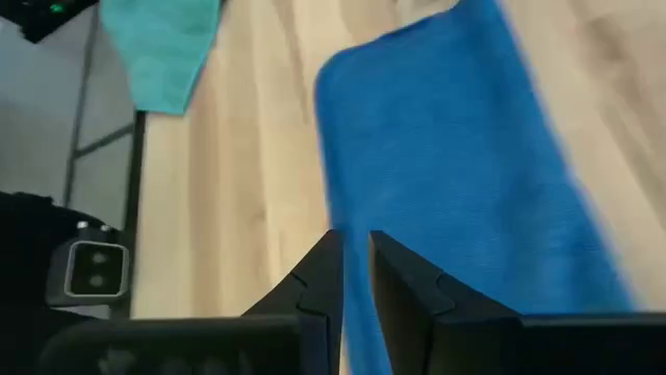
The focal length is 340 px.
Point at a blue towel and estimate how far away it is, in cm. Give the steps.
Pixel: (447, 173)
Endpoints: (330, 211), (558, 152)
Apparent size = √((558 - 330)² + (211 - 152)²) = 236 px
Real size ≈ 13.9 cm
Depth = focal length · real size / apparent size = 340 · 13.9 / 236 = 20.0 cm
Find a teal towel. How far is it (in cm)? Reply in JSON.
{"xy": [162, 30], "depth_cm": 36.9}
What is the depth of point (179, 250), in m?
0.281
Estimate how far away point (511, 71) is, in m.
0.209
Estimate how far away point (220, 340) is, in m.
0.034
